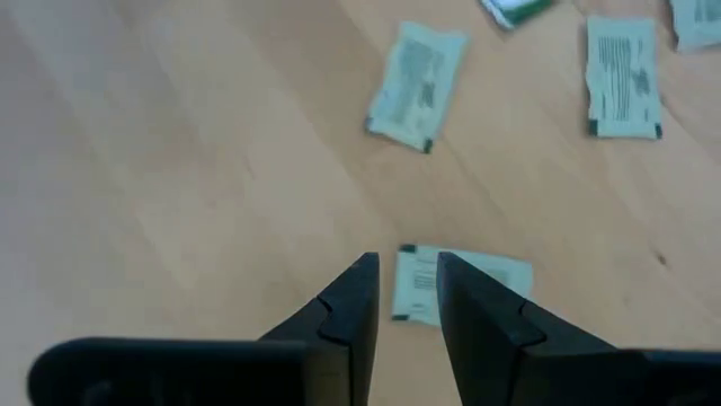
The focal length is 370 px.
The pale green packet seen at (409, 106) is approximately 3 cm in width.
